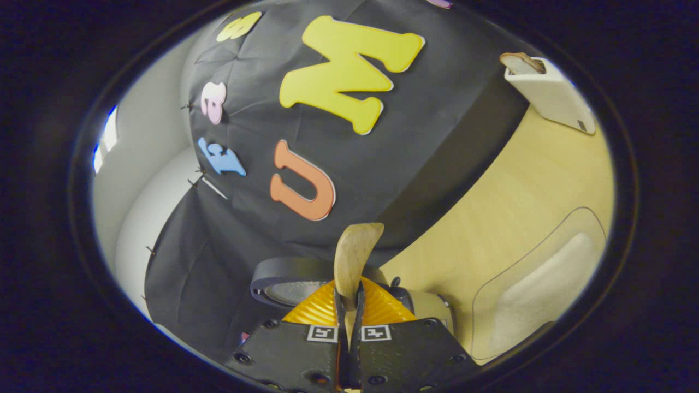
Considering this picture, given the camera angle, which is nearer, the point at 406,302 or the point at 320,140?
the point at 406,302

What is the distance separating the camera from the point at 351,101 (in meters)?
0.345

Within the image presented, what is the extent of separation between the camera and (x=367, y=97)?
1.082 ft

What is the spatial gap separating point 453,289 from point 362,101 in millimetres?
513

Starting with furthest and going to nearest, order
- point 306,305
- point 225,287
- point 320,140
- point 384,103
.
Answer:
point 225,287
point 320,140
point 384,103
point 306,305

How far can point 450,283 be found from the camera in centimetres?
31.8

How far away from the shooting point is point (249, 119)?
41.6cm

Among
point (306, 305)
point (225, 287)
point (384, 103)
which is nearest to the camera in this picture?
point (306, 305)

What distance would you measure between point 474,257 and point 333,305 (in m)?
0.338

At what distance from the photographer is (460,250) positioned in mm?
341

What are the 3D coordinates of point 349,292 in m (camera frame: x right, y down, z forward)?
(0.002, 0.060, 0.109)

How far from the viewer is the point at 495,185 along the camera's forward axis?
11.88 inches

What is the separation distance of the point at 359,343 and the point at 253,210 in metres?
0.708

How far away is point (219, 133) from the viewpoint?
0.459 m

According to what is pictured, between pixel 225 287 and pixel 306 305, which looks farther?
pixel 225 287

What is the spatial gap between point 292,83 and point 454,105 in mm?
393

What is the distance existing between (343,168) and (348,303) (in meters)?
0.433

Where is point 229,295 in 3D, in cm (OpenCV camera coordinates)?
(-59.5, 46.9, 66.0)

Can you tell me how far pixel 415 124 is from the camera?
0.355m

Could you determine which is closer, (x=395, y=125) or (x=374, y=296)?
(x=374, y=296)

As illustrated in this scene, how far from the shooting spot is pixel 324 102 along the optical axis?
0.357 meters

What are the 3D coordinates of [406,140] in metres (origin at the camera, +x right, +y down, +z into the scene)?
(0.145, -0.201, 0.391)

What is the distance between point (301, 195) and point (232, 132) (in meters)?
0.357
